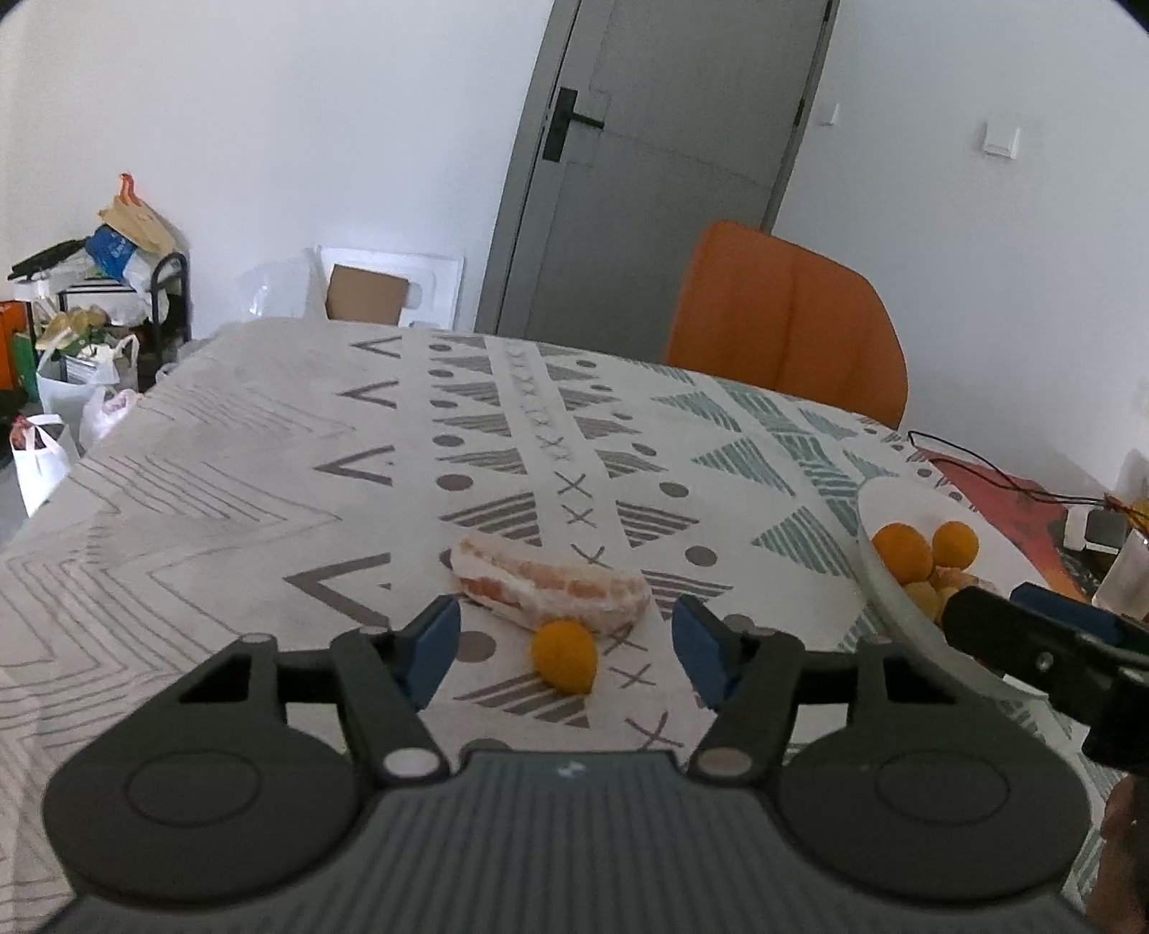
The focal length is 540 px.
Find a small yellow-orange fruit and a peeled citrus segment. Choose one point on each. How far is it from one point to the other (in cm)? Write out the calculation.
Small yellow-orange fruit: pixel (564, 656), depth ≈ 18.3 cm
Peeled citrus segment: pixel (554, 590), depth ≈ 20.6 cm
Offset across the image ≈ 2.0 cm
Depth offset = 20.6 - 18.3 = 2.3 cm
Distance = √(offset across the image² + depth offset²) = √(2.0² + 2.3²) = 3.0 cm
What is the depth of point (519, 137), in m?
1.310
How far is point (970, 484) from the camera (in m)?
0.528
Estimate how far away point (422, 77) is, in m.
1.162
